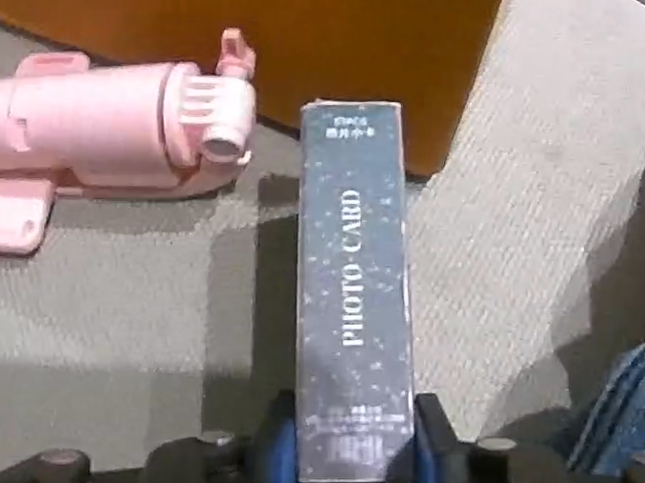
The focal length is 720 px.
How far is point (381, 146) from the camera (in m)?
0.150
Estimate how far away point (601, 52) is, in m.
0.270
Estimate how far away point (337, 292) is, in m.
0.138
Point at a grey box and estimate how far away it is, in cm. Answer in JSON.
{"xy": [352, 236], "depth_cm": 14.2}
